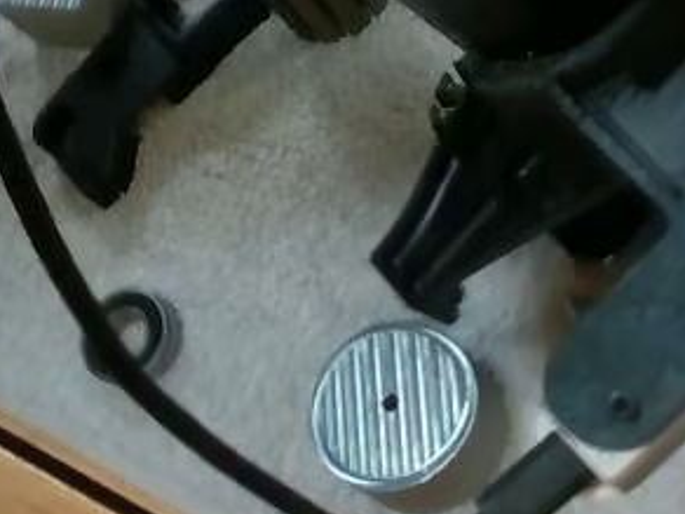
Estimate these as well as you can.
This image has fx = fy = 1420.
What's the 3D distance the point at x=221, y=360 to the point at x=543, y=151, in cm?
18.1 cm
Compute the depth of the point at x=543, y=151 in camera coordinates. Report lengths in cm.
28.9 cm
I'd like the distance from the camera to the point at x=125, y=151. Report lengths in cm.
47.8 cm
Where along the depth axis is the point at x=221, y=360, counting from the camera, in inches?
17.4 in
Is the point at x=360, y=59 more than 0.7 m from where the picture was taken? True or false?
False
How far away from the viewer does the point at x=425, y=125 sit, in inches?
17.5 in
